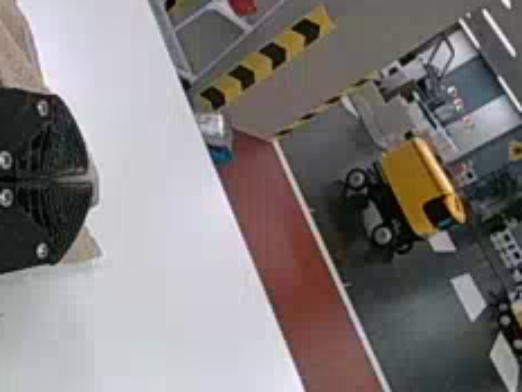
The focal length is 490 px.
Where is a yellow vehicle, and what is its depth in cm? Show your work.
Pixel: (403, 185)
Edge pixels: (385, 156), (426, 238)
Apparent size = sqrt((426 - 385)**2 + (238 - 156)**2) = 92 px
Real size ~ 74.3 cm
Distance = focal length * real size / apparent size = 490 * 74.3 / 92 = 395.7 cm
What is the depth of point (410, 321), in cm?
382.9
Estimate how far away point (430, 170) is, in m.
3.851
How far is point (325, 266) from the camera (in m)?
2.919
